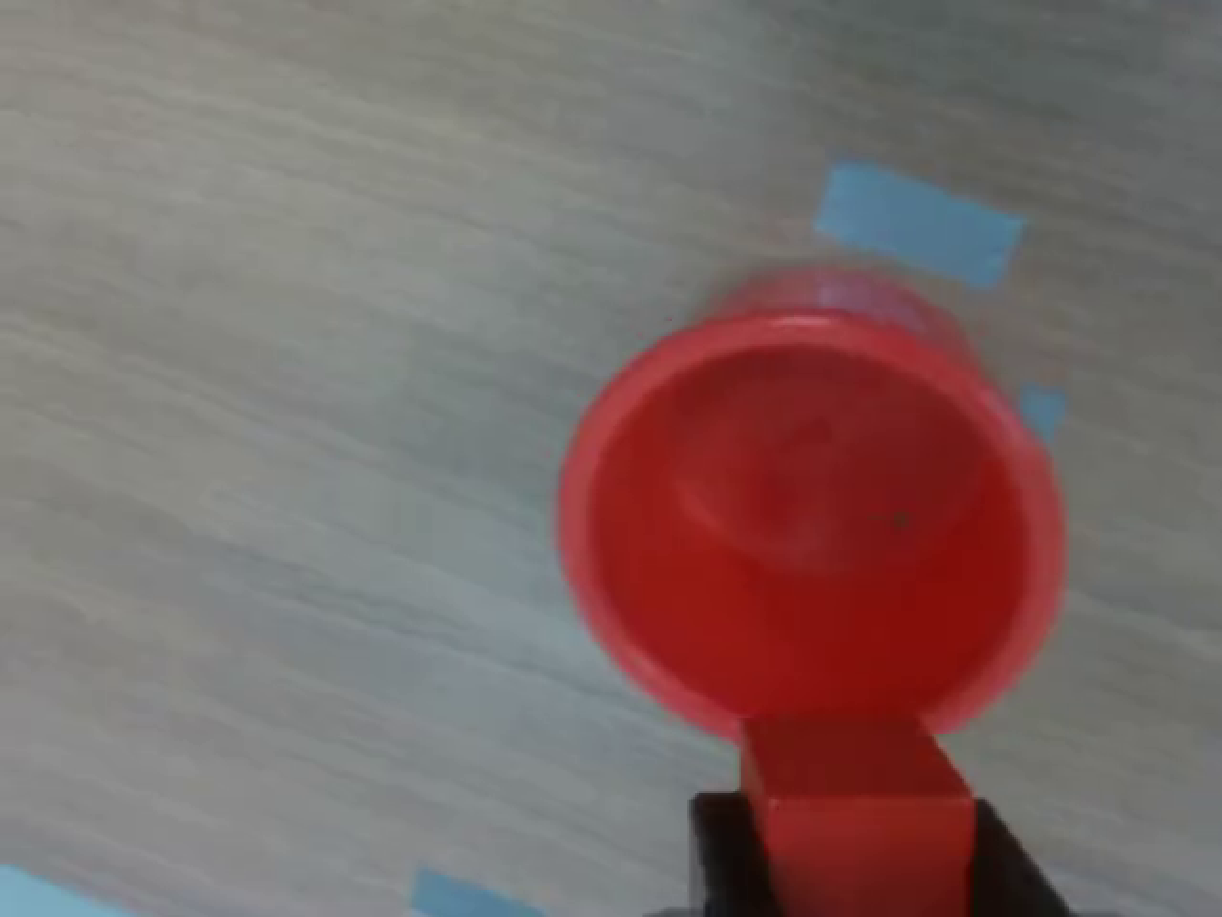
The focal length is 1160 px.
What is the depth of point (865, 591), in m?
0.282
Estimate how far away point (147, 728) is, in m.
0.384
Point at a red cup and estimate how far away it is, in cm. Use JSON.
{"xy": [812, 524], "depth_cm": 29.3}
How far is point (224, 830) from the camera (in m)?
0.394
